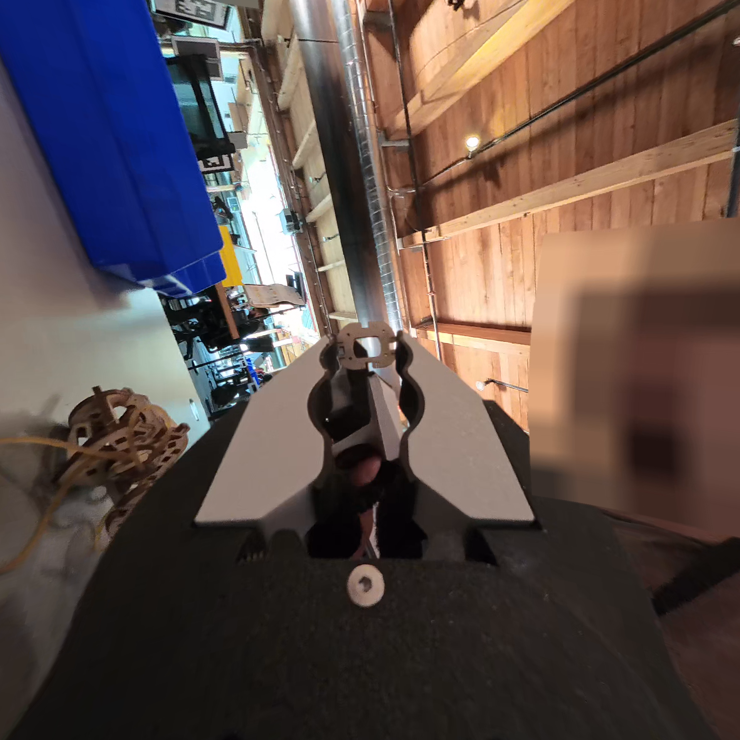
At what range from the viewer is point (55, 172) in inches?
9.27

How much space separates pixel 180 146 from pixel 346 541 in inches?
12.75

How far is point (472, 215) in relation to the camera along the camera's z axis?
2.984m

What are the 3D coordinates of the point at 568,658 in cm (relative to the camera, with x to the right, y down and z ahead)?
(2.7, 3.9, 4.3)

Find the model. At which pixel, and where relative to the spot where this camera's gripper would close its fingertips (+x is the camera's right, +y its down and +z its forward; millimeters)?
(124, 432), offset (-108, 42, -16)

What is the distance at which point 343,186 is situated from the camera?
162.73 inches

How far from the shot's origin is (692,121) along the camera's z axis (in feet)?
5.905

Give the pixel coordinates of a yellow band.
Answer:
(36, 440)

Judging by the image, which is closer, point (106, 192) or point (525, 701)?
point (525, 701)

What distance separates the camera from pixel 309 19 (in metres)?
3.567

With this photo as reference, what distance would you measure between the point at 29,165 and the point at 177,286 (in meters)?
0.139

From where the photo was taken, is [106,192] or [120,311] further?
[120,311]

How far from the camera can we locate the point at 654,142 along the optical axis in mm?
1969

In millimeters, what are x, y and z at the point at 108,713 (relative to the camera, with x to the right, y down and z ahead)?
(-32, 42, 38)

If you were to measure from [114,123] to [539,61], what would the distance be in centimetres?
344.9

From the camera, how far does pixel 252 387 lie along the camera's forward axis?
4.688m

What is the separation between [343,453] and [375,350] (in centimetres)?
317.8

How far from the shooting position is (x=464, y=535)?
6.3 cm

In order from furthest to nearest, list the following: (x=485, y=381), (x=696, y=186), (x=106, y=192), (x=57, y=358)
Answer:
(x=485, y=381)
(x=696, y=186)
(x=106, y=192)
(x=57, y=358)
